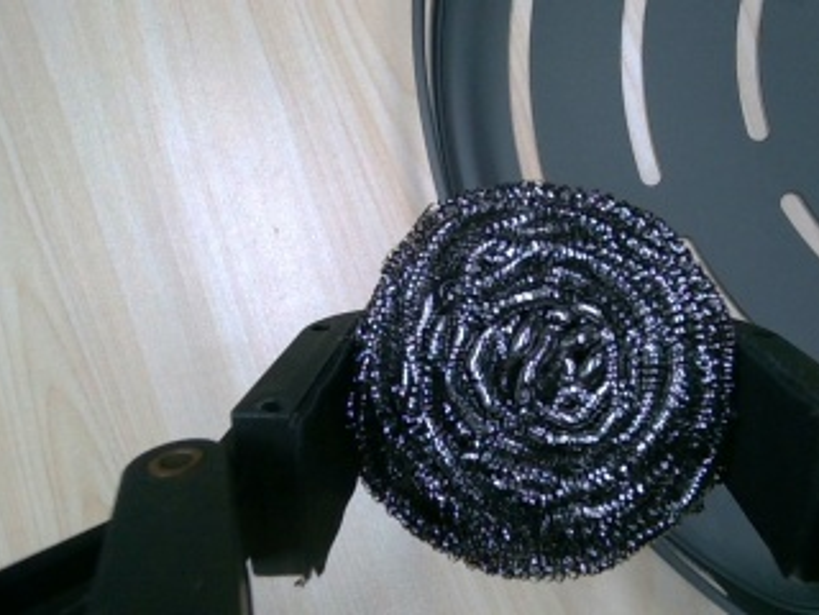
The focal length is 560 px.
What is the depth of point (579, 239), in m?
0.080
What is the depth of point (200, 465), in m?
0.064
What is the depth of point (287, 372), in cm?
7.8
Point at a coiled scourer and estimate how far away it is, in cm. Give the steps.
Location: (541, 408)
Endpoints: (523, 574), (562, 187)
Size in pixels = √((562 - 523)² + (574 - 187)²) = 389 px
True size ≈ 5.6 cm
Depth = focal length × true size / size in pixels = 560 × 5.6 / 389 = 8.1 cm
